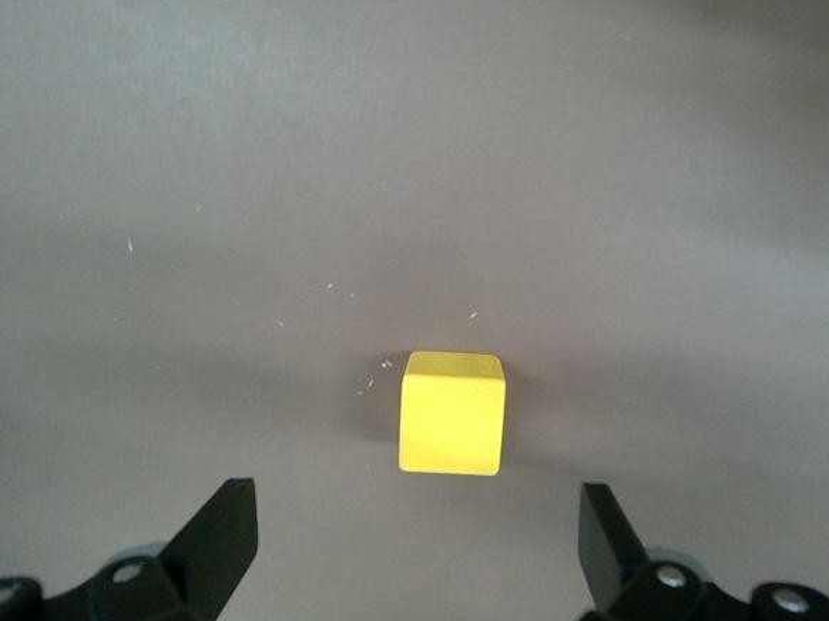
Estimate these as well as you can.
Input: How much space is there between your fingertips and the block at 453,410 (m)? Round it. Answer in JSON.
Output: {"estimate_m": 0.10}
